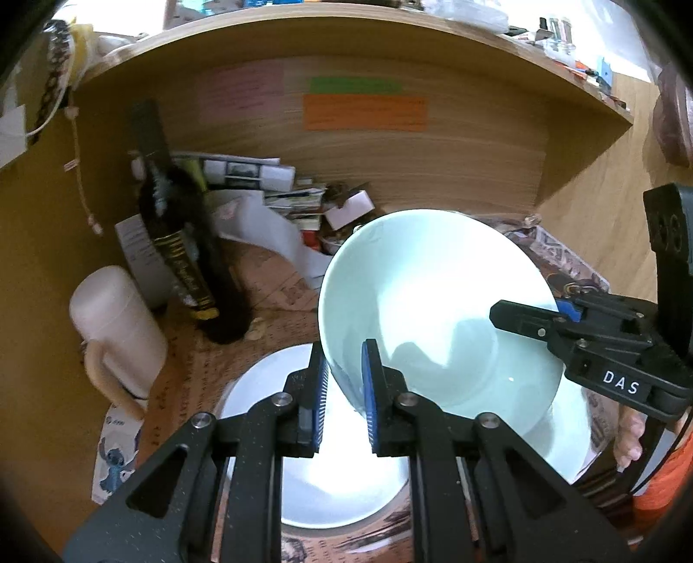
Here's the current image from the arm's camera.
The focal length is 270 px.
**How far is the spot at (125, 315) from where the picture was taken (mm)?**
about 179 mm

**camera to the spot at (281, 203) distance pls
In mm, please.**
about 324 mm

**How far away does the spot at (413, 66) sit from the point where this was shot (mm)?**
about 318 mm

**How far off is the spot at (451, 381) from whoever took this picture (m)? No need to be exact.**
about 0.15 m

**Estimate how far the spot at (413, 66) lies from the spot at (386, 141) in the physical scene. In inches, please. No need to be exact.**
about 6 in

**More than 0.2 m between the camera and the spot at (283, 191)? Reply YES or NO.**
YES

